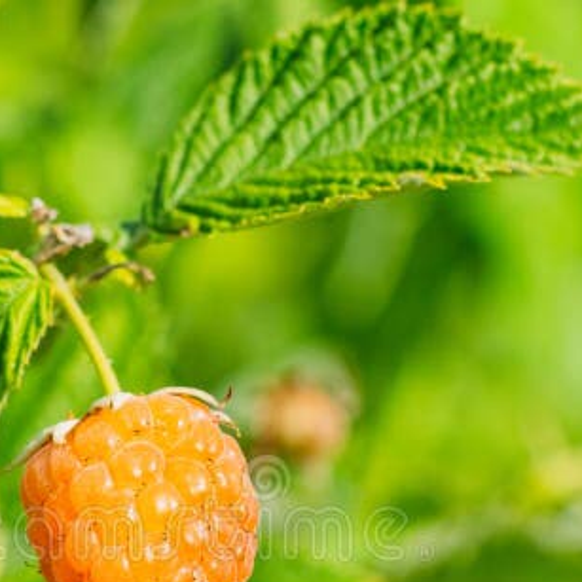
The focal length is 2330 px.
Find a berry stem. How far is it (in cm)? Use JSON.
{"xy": [82, 328], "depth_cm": 19.4}
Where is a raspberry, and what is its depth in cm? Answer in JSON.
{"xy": [146, 533], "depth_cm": 19.4}
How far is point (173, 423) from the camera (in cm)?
19.8
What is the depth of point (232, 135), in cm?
20.9
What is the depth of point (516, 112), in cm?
20.2
